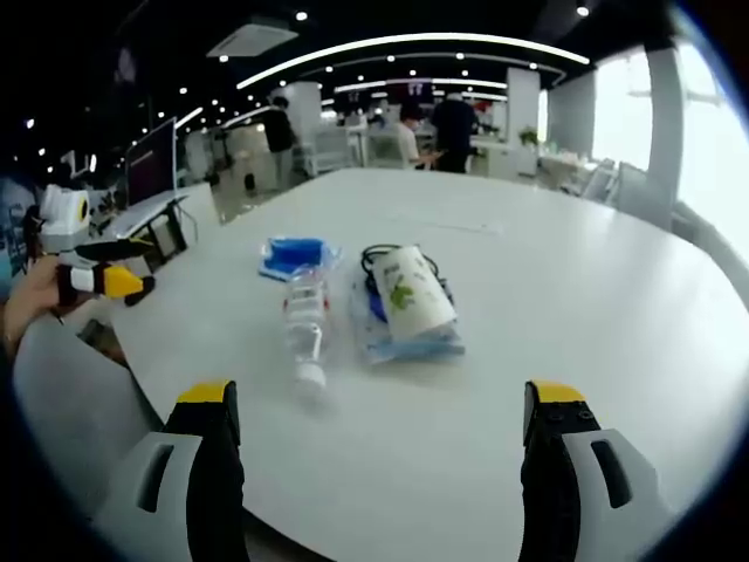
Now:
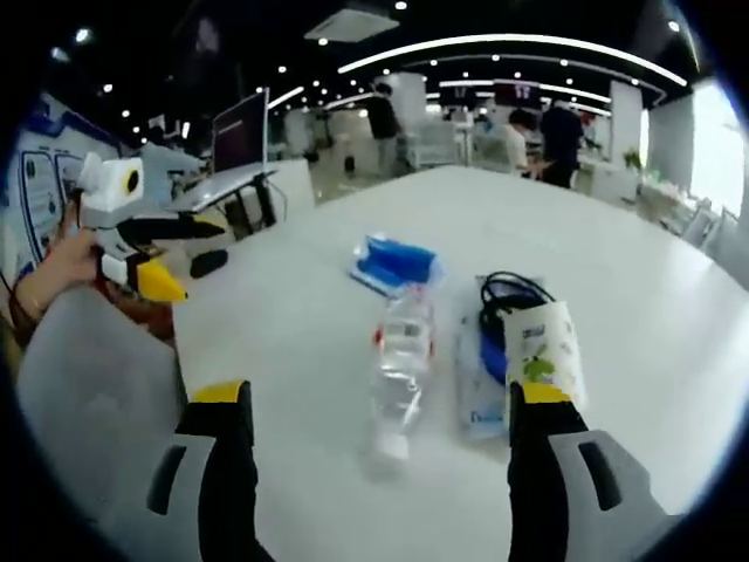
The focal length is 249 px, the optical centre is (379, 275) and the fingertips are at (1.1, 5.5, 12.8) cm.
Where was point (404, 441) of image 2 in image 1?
[318, 371]
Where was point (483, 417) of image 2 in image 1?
[376, 345]
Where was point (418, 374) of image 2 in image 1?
[317, 320]
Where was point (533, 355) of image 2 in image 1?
[394, 285]
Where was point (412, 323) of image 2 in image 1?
[309, 289]
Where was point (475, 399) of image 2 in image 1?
[369, 337]
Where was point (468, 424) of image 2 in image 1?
[366, 353]
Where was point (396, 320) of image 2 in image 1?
[296, 289]
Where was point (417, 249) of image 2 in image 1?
[310, 240]
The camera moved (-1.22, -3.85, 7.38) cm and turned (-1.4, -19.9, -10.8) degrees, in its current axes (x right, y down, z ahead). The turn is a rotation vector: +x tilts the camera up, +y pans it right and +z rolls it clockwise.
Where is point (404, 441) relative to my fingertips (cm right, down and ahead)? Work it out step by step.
In image 1: (318, 371)
Lens distortion: too large to triangulate
Depth by eye ≈ 14.8 cm
Right of the camera ≈ 1.7 cm
Down from the camera ≈ 11.9 cm
Offset = (right, down, depth) - fingertips = (1.7, 11.9, 14.8) - (1.1, 5.5, 12.8) = (0.6, 6.4, 2.0) cm
Is that point where the fingertips would close? no
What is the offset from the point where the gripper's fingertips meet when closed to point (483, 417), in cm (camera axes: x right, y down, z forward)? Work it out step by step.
In image 1: (376, 345)
Lens distortion: too large to triangulate
Depth by eye ≈ 15.7 cm
Right of the camera ≈ 8.0 cm
Down from the camera ≈ 10.9 cm
Offset = (right, down, depth) - fingertips = (8.0, 10.9, 15.7) - (1.1, 5.5, 12.8) = (6.9, 5.4, 2.9) cm
Is that point where the fingertips would close? no
